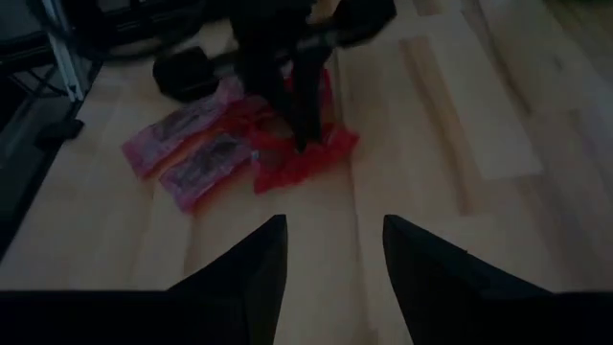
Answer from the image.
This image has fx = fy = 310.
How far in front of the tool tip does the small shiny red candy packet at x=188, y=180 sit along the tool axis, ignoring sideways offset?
0.164 meters
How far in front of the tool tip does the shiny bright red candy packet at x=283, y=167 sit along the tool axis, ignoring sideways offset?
0.155 meters
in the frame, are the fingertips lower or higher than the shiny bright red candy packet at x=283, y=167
lower
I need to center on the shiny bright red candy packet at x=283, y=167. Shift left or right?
left
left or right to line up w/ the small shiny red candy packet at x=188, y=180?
left
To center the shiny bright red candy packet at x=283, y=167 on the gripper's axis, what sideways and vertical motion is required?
left: 0.032 meters and down: 0.031 meters
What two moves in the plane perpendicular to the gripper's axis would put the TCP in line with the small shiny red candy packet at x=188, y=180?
left: 0.120 meters and down: 0.047 meters
